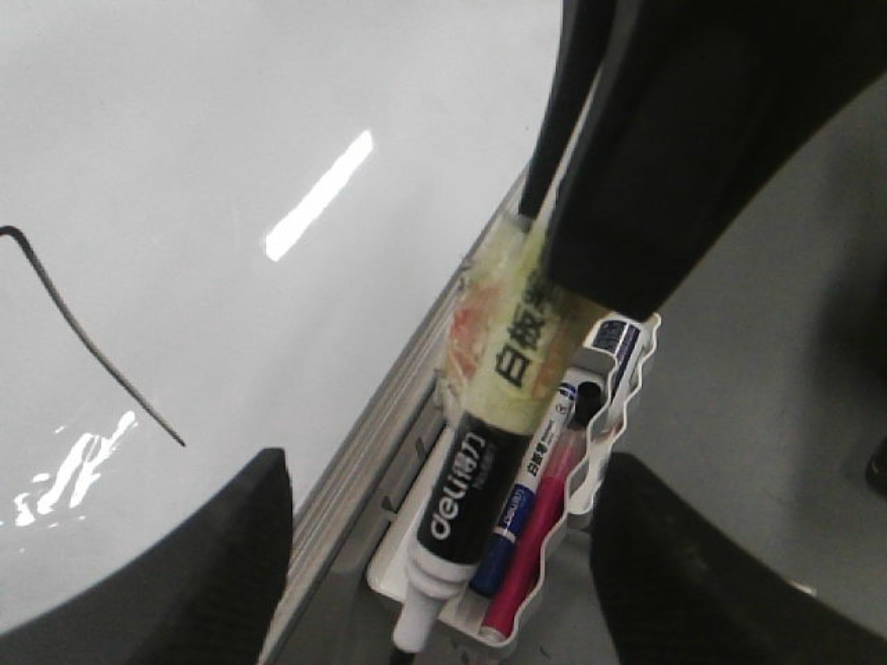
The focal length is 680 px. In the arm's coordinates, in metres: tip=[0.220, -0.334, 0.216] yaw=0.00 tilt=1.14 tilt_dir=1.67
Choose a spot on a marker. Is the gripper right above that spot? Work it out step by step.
Marker: at (466, 491)
Spot straight below the gripper: (441, 499)
Error right in the image ~ 0.007 m
Error up in the image ~ -0.008 m
Image right, in the arm's axes = (cos(yaw), sin(yaw)) = (cos(0.00), sin(0.00)) = (1.000, 0.000)
Image up, in the arm's axes = (-sin(yaw), cos(yaw)) = (0.000, 1.000)
Move = error right * image right + error up * image up = 0.007 * (1.000, 0.000) + (-0.008) * (0.000, 1.000) = (0.007, -0.008) m
Target = tip + move = (0.220, -0.334) + (0.007, -0.008) = (0.227, -0.342) m
Distance to move = sqrt(0.007**2 + (-0.008)**2) = 0.011 m
Lined up (within 0.02 m)? 0.011 < 0.02, so yes
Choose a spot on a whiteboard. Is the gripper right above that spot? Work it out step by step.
Whiteboard: at (209, 125)
Spot straight below the gripper: (441, 499)
Error right in the image ~ -0.087 m
Error up in the image ~ 0.161 m
Image right, in the arm's axes = (cos(yaw), sin(yaw)) = (cos(0.00), sin(0.00)) = (1.000, 0.000)
Image up, in the arm's axes = (-sin(yaw), cos(yaw)) = (0.000, 1.000)
Move = error right * image right + error up * image up = -0.087 * (1.000, 0.000) + 0.161 * (0.000, 1.000) = (-0.087, 0.161) m
Target = tip + move = (0.220, -0.334) + (-0.087, 0.161) = (0.133, -0.173) m
Distance to move = sqrt((-0.087)**2 + 0.161**2) = 0.183 m
Lined up (within 0.02 m)? 0.183 >= 0.02, so no
